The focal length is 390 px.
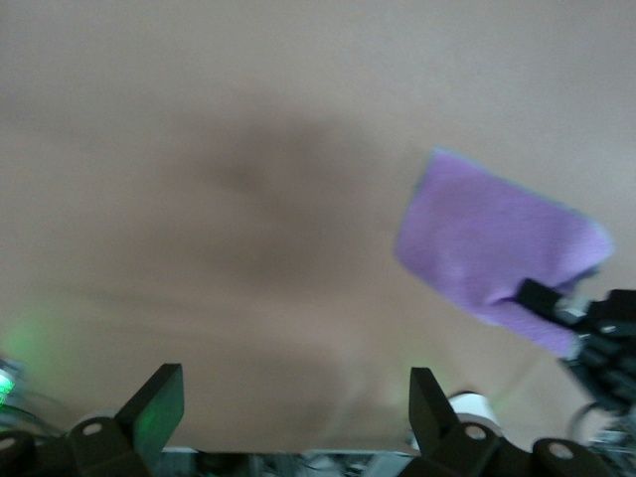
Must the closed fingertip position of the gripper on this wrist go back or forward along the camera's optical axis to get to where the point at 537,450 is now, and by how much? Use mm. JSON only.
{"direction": "back", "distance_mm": 67}

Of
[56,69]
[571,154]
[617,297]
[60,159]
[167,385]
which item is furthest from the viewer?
[571,154]

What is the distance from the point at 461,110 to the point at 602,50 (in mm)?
240

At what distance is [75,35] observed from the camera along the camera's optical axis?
0.418 meters

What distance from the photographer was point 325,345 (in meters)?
0.736

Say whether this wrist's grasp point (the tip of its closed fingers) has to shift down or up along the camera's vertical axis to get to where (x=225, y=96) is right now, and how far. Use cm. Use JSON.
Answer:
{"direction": "up", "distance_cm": 24.6}

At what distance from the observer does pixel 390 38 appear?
0.498 m

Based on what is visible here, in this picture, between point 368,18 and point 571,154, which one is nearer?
point 368,18

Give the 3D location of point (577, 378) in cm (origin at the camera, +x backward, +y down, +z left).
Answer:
(-37.3, 13.2, -25.1)

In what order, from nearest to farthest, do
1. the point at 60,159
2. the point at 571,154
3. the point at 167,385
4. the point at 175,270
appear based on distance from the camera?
the point at 167,385
the point at 60,159
the point at 175,270
the point at 571,154

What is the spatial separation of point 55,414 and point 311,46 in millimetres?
728

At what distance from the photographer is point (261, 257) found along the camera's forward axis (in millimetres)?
610

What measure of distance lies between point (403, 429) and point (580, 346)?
0.700m

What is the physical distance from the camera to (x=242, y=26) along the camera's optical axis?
0.452 metres

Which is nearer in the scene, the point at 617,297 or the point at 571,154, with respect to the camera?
the point at 617,297

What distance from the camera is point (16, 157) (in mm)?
461

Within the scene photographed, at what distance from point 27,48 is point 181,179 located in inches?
8.20

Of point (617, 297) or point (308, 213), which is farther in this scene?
point (308, 213)

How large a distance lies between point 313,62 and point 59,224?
0.398 m

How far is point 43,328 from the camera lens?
577 millimetres

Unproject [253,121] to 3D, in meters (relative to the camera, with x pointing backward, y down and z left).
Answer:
(-0.508, -0.160, 0.089)

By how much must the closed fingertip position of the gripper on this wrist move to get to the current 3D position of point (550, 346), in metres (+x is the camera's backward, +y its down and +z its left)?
(-0.212, 0.040, -0.236)

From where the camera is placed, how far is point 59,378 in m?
0.627

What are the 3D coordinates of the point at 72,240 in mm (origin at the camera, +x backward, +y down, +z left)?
(-524, -2, 342)

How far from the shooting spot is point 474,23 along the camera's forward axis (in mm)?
515

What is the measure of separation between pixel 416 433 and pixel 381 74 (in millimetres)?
484

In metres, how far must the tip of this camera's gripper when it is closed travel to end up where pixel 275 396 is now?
0.663
